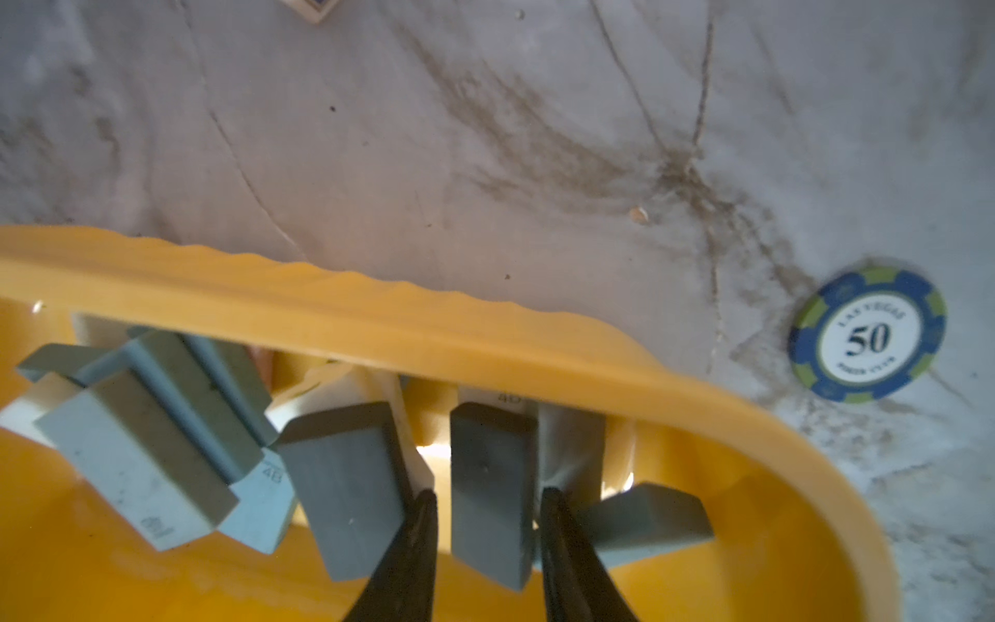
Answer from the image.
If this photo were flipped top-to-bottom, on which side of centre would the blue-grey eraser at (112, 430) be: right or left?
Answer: left
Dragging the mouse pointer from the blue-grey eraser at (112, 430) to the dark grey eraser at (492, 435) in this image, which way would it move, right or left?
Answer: right
